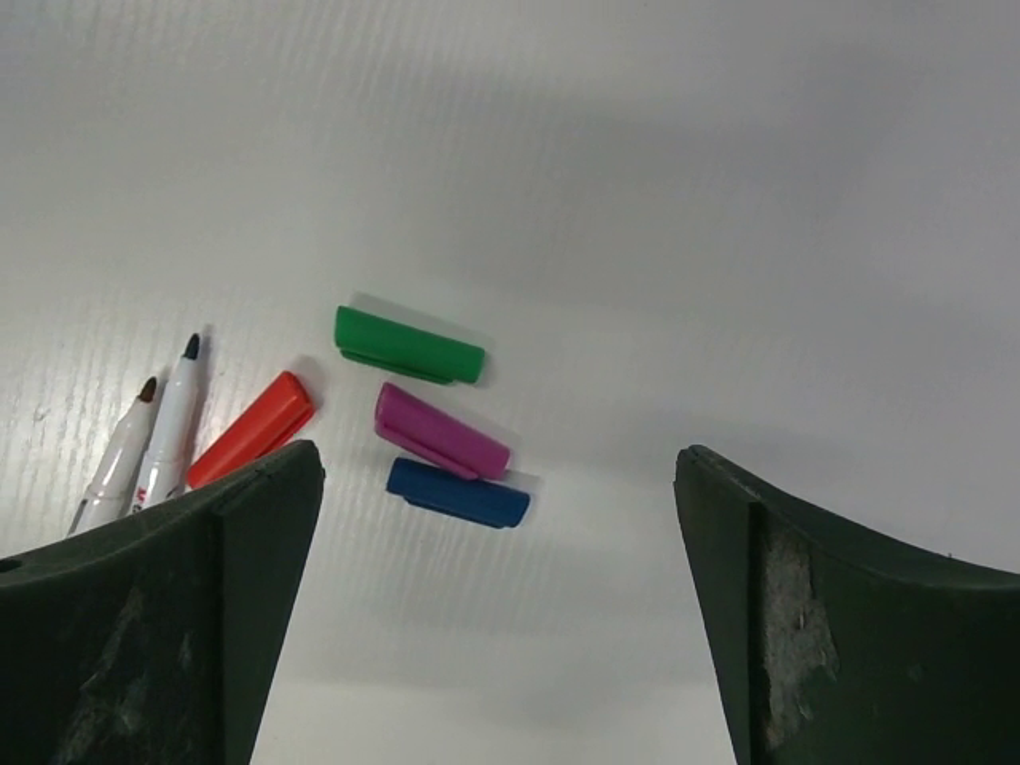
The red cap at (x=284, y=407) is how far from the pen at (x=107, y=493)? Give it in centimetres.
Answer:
5.5 cm.
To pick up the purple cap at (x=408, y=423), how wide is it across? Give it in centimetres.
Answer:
1.4 cm.
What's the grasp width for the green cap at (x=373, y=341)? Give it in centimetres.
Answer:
1.3 cm.
